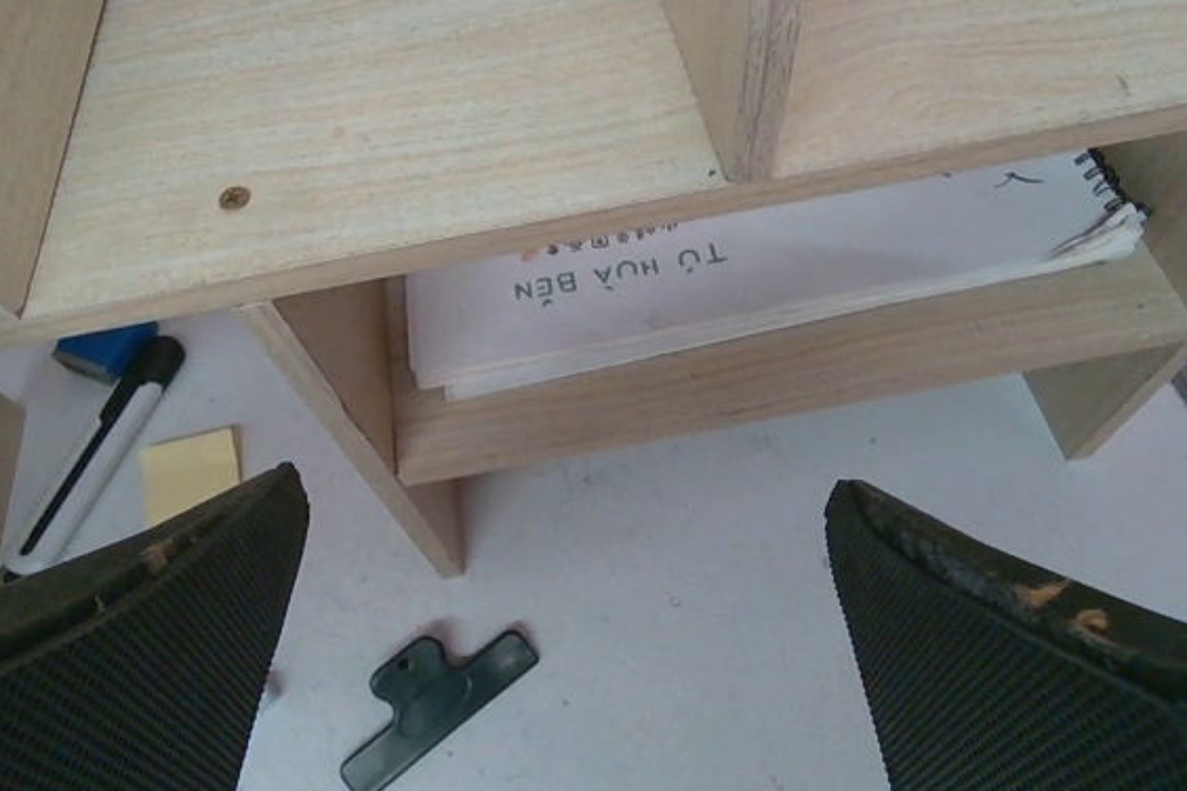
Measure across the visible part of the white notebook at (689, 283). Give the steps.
Actual span ≈ 28.3 cm
Edge pixels: (408, 342), (1119, 195)
Apparent span = √((1119 − 408)² + (342 − 195)²) = 726 px
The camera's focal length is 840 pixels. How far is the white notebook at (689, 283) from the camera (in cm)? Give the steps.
Depth = focal length × actual span / apparent span = 840 × 28.3 / 726 = 32.7 cm
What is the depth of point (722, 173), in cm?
20.6
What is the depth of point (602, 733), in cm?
37.9
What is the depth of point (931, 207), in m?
0.328
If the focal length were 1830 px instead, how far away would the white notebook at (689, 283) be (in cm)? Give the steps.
Depth = focal length × actual span / apparent span = 1830 × 28.3 / 726 = 71.3 cm
